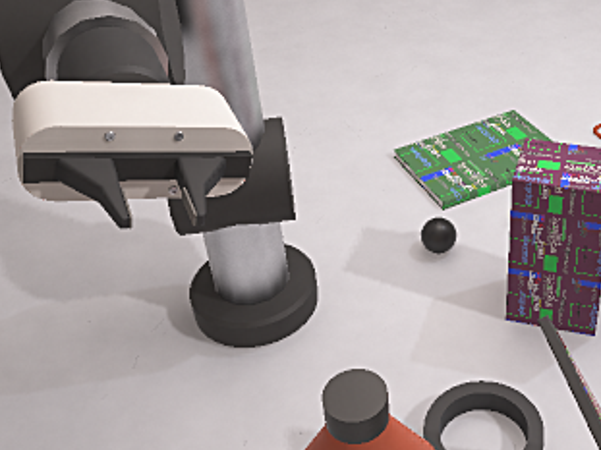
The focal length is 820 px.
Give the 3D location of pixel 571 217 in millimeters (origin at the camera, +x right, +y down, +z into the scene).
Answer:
(239, -6, 707)

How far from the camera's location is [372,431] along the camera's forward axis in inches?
14.84

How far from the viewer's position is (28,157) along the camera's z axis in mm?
420

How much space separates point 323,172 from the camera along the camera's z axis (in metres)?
1.05

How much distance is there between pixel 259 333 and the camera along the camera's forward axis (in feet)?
2.69

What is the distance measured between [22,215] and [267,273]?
0.39 meters

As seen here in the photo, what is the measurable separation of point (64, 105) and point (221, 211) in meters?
0.31

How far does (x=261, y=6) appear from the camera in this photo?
1.46 metres

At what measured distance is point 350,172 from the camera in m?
1.04

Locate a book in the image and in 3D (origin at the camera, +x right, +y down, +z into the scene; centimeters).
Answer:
[468,159], at (21.1, -8.2, 101.6)

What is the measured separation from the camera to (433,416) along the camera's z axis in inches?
28.11

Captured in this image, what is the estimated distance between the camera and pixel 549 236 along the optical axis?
28.71 inches

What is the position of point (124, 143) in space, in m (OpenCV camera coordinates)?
(-0.088, -0.042, 0.438)
